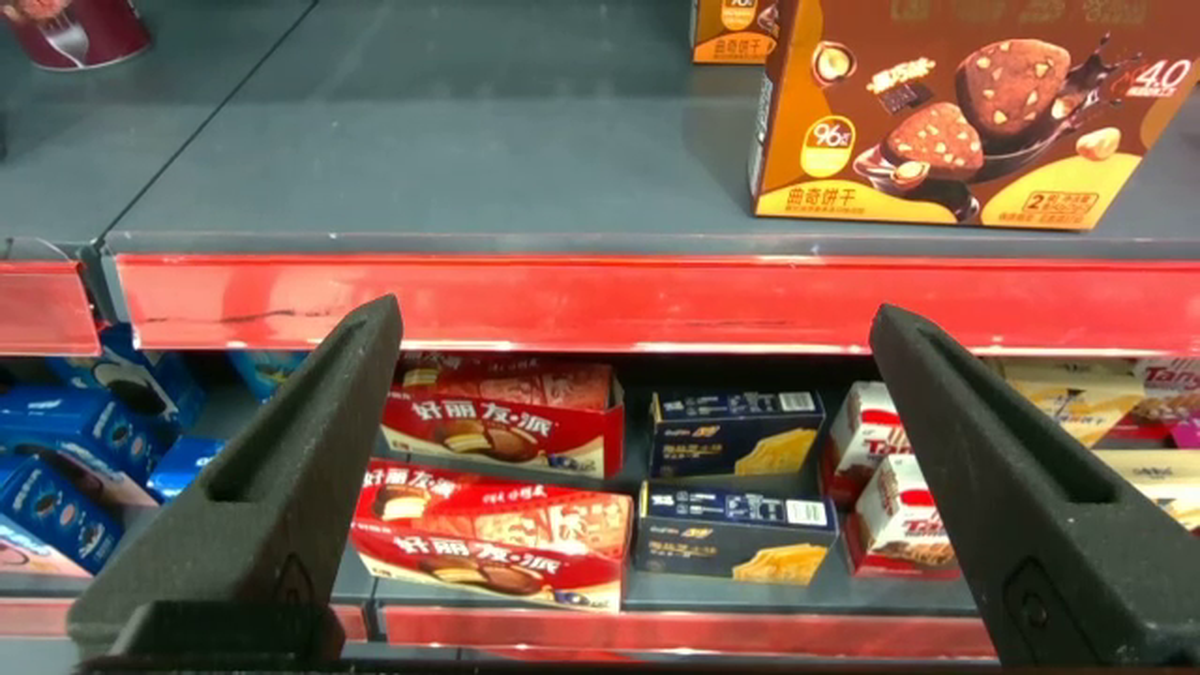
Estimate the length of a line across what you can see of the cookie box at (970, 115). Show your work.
True size: about 14.3 cm
Edge pixels: (760, 115), (1172, 115)
Size in the image = 1172 - 760 = 412 px
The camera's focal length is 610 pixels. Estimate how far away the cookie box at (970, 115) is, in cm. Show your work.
Depth = focal length * true size / size in the image = 610 * 14.3 / 412 = 21.2 cm
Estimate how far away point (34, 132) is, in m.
0.320
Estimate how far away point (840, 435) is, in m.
0.581
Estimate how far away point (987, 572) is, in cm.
8.7
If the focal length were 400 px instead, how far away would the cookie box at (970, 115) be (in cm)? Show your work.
Depth = focal length * true size / size in the image = 400 * 14.3 / 412 = 13.9 cm
